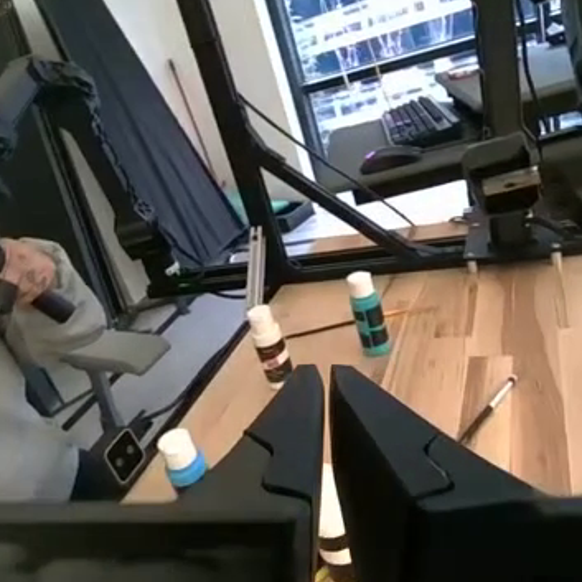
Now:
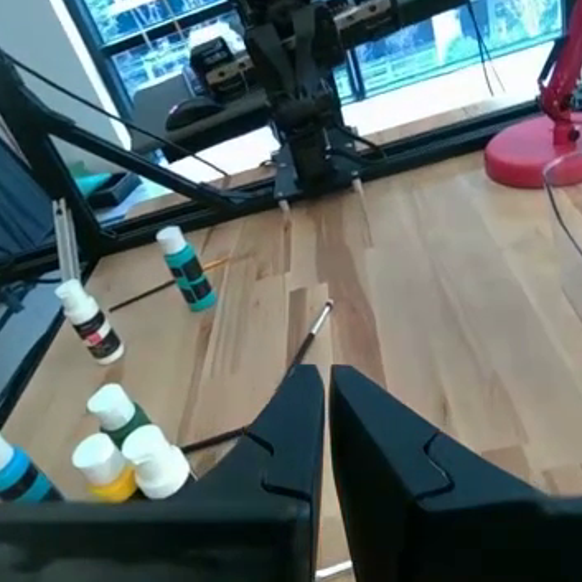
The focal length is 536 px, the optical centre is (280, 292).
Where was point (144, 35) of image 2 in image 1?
[344, 77]
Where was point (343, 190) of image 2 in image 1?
[539, 261]
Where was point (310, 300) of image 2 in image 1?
[491, 371]
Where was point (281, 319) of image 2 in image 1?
[457, 383]
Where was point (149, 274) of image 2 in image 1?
[327, 310]
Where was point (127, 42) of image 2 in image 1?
[327, 82]
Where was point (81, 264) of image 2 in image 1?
[264, 288]
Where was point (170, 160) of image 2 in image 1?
[359, 202]
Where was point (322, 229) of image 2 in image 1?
[511, 299]
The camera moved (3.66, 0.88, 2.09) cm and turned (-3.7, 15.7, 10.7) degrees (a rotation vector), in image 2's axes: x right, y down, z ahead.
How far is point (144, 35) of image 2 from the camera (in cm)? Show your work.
In image 1: (344, 77)
Lens distortion: small
With the camera's turn undone = (344, 77) rotated by (3.7, -15.7, -10.7) degrees = (150, 37)
Disparity in x = 150 - 144 = 6 px, too small to triangulate
Depth by eye: about 341.9 cm
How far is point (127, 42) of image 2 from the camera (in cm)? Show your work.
In image 1: (327, 82)
Lens distortion: small
With the camera's turn undone = (327, 82) rotated by (3.7, -15.7, -10.7) degrees = (133, 44)
Disparity in x = 133 - 127 = 6 px, too small to triangulate
Depth by eye: about 343.7 cm
